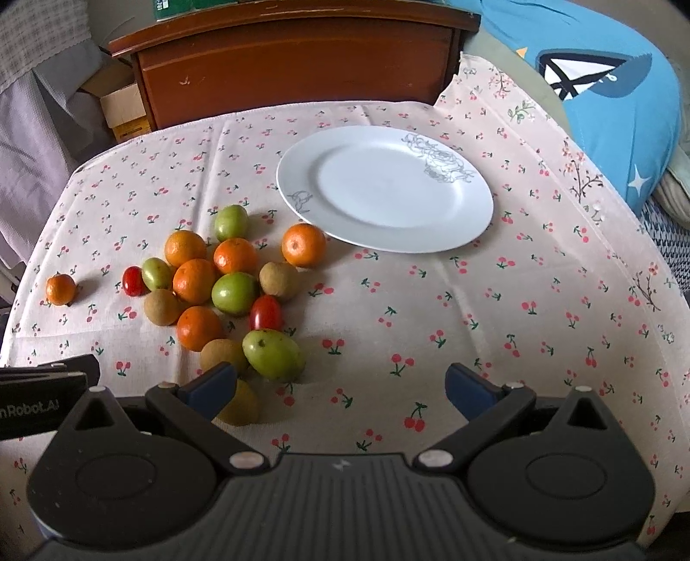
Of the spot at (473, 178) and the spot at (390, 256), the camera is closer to the spot at (390, 256).
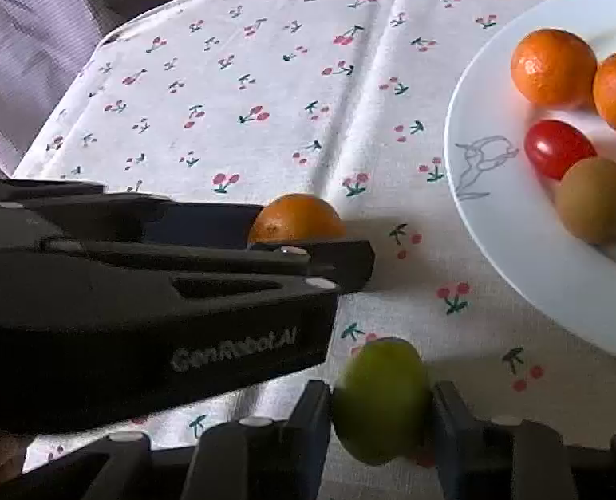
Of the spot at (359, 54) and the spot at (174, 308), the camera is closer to the spot at (174, 308).
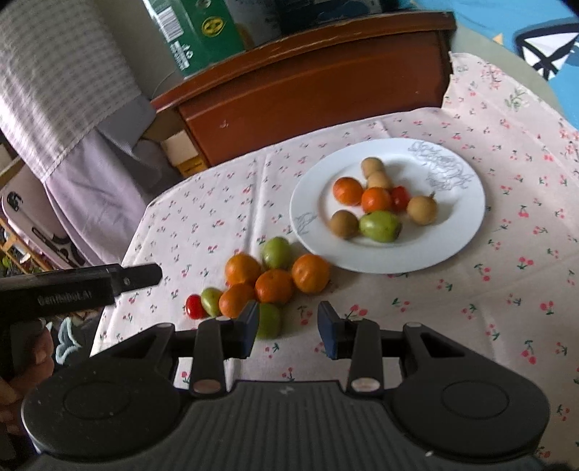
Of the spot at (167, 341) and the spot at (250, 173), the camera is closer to the spot at (167, 341).
